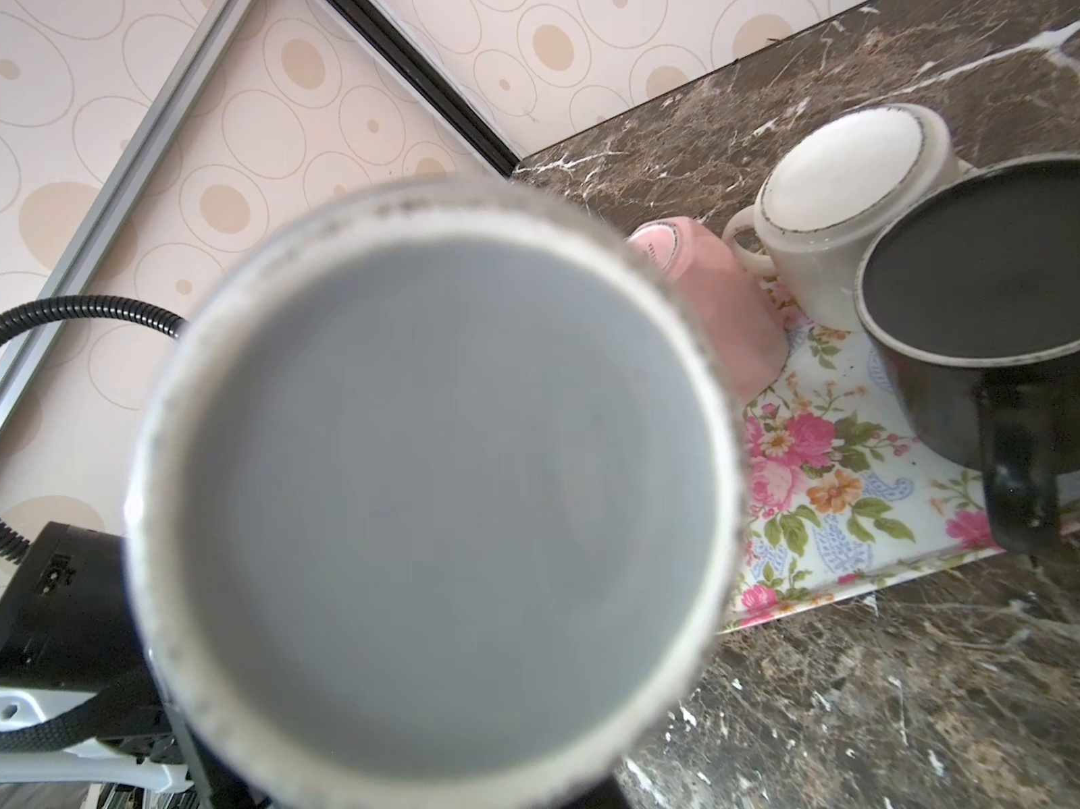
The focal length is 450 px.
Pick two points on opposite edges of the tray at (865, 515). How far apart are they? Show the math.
Real size ~ 19.8 cm
Edge pixels: (776, 281), (864, 593)
Apparent size = sqrt((864 - 776)**2 + (593 - 281)**2) = 324 px
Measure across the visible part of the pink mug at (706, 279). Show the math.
Real size ~ 12.1 cm
Edge pixels: (665, 219), (774, 380)
Apparent size = sqrt((774 - 665)**2 + (380 - 219)**2) = 194 px
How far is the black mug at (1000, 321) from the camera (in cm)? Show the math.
Real size ~ 12.8 cm
Edge pixels: (1000, 163), (1000, 545)
Apparent size = 545 - 163 = 382 px
Depth = focal length * real size / apparent size = 450 * 12.8 / 382 = 15.1 cm
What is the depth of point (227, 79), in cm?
59.6
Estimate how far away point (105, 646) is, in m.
0.174
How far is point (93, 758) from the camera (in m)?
0.222
